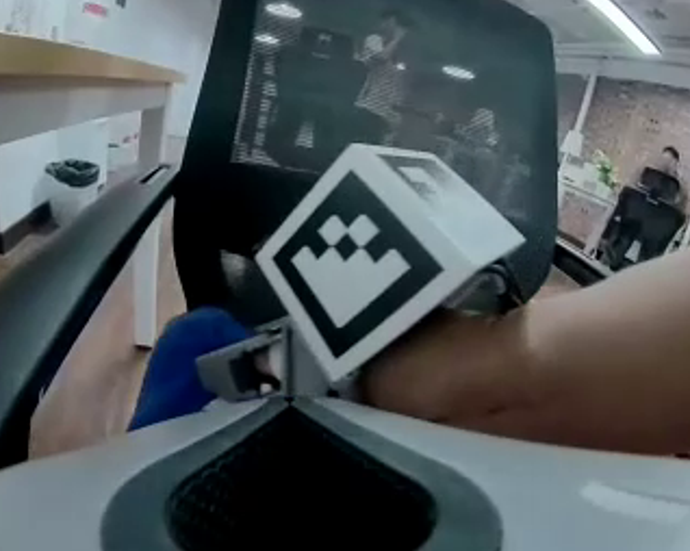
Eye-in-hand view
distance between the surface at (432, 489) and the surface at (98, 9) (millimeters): 2272
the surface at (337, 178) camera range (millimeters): 117
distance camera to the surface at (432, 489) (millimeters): 65
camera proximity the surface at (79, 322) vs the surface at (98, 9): surface at (79, 322)
